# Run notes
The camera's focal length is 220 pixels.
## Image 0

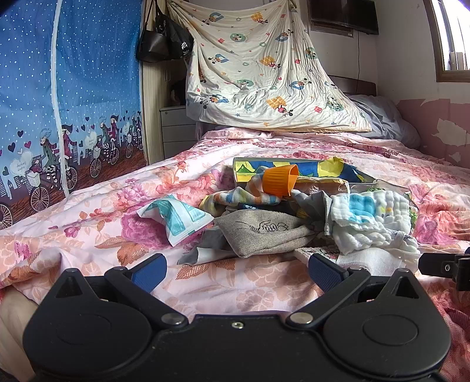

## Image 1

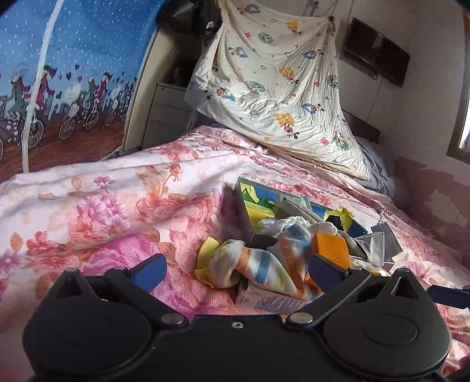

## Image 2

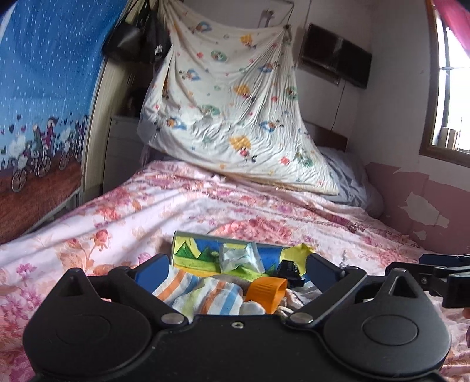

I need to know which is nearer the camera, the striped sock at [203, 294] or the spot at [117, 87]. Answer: The striped sock at [203, 294]
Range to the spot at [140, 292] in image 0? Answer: 7.3 centimetres
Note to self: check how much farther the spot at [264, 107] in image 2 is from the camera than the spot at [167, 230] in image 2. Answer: 93.8 centimetres
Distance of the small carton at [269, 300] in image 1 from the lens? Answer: 23.5 centimetres
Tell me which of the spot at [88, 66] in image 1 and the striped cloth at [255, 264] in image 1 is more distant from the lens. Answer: The spot at [88, 66] in image 1
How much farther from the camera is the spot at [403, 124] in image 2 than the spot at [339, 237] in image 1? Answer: 100.5 centimetres
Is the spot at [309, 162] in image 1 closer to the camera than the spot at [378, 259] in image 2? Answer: No
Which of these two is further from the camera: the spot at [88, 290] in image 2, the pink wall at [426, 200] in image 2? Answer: The pink wall at [426, 200] in image 2
